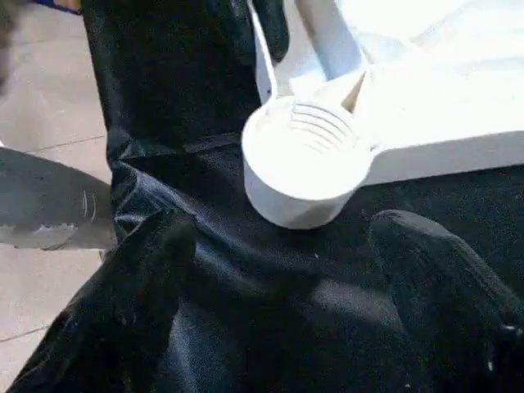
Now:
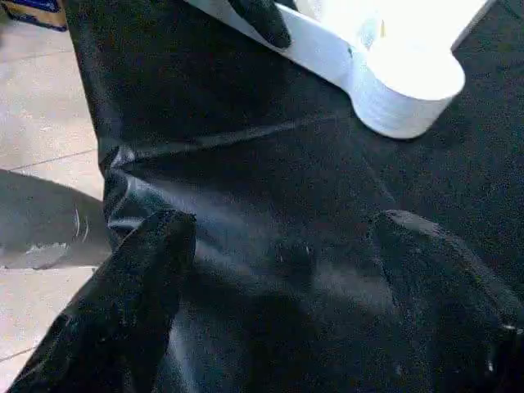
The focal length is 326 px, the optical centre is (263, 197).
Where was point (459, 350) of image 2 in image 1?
on the gripper
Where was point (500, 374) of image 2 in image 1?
on the gripper
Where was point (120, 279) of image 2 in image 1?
on the gripper
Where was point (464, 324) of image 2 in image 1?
on the gripper
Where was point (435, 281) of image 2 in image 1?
on the gripper
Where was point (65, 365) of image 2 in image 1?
on the gripper
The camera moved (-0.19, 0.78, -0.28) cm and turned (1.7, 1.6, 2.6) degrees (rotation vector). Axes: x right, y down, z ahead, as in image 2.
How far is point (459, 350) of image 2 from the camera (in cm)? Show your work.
In image 1: it moves with the camera, so can't triangulate
Depth ≈ 6.4 cm
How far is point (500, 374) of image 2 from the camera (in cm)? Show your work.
In image 1: it moves with the camera, so can't triangulate
Depth ≈ 5.7 cm
